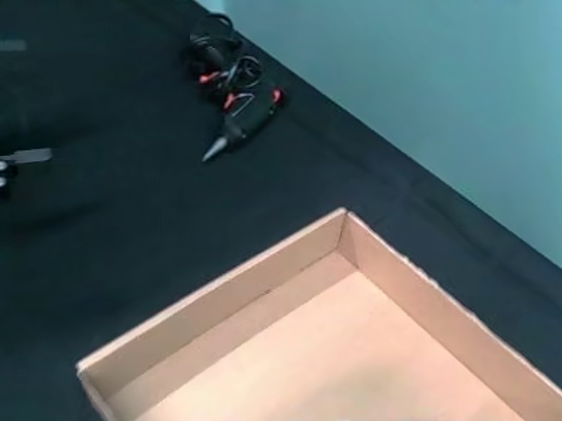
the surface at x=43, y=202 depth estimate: 40.0 centimetres
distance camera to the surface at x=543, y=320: 37.6 centimetres
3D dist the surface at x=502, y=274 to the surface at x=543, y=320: 4.4 centimetres
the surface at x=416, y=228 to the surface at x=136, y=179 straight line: 22.4 centimetres
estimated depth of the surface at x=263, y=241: 40.0 centimetres
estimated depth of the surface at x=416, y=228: 42.3 centimetres
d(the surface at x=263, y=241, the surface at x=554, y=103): 44.1 centimetres
